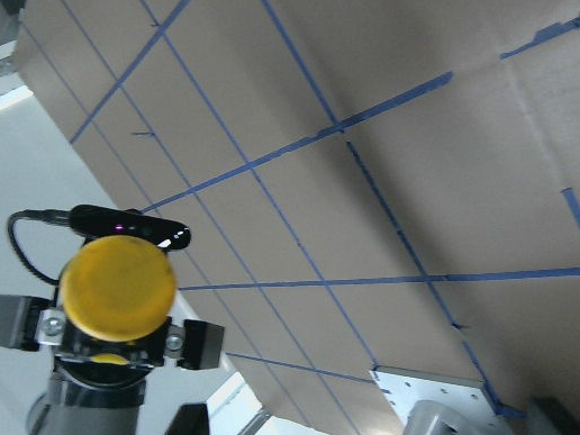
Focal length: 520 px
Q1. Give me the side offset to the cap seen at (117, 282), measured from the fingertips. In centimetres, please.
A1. Left: 11.7 cm

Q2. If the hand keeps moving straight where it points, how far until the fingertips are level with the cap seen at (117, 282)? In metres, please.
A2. About 0.103 m

